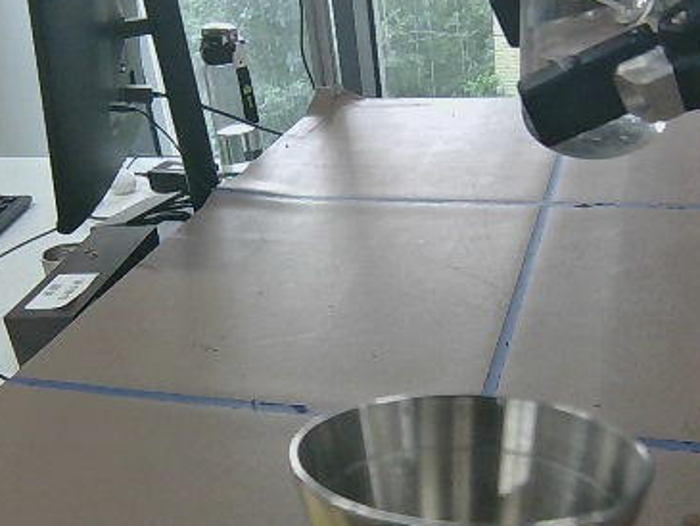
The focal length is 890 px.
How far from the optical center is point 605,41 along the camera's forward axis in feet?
0.778

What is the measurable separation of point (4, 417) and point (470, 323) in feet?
1.252

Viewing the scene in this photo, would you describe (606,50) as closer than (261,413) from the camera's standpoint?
Yes

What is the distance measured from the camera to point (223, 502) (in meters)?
0.586

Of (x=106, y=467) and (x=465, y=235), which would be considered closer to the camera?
(x=106, y=467)

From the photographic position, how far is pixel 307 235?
957mm

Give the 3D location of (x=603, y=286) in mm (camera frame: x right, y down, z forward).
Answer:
(224, 21, 781)

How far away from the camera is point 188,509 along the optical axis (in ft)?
1.911

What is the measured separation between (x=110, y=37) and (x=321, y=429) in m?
0.939

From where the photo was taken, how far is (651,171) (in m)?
1.011

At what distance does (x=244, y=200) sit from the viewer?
1.070 meters

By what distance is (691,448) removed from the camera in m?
0.575

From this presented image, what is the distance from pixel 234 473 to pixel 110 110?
23.73 inches

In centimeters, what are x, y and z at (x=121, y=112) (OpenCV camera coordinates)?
(-28.1, -18.6, 112.3)

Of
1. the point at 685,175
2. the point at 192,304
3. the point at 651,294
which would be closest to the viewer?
the point at 651,294

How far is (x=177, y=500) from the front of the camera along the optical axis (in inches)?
23.38

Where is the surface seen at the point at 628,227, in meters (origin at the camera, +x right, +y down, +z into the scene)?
(0.279, -0.036, 0.883)

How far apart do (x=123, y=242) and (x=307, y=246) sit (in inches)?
10.64

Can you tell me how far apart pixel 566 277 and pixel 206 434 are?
0.358 m

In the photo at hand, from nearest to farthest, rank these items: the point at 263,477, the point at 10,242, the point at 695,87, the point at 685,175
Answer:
the point at 695,87 < the point at 263,477 < the point at 685,175 < the point at 10,242

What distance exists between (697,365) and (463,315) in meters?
0.198

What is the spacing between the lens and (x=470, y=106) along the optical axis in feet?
4.294

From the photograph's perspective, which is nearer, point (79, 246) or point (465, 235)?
point (465, 235)
